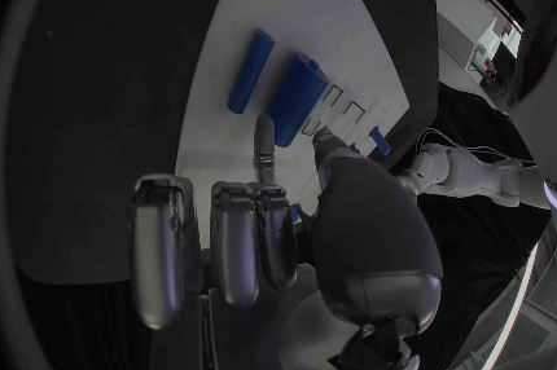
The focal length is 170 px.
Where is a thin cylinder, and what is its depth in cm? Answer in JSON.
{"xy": [249, 71], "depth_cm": 10.7}
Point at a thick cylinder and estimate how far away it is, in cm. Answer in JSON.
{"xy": [299, 97], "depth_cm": 12.2}
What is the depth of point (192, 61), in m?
0.096
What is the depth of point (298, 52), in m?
0.127
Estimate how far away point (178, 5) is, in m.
0.070
